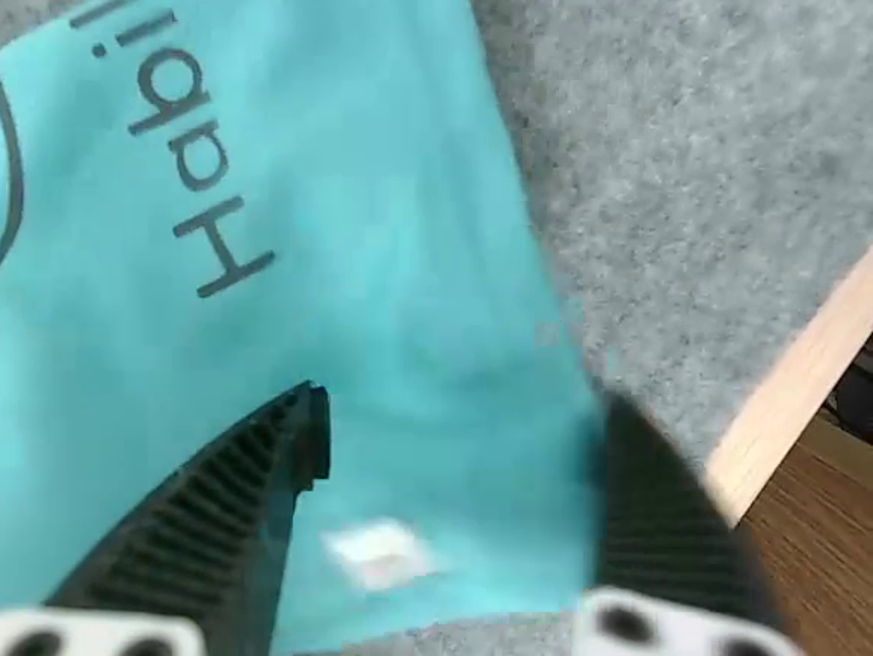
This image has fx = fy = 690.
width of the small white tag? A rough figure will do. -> 21 millimetres
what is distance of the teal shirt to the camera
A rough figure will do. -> 143 millimetres
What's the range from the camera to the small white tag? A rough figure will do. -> 157 millimetres
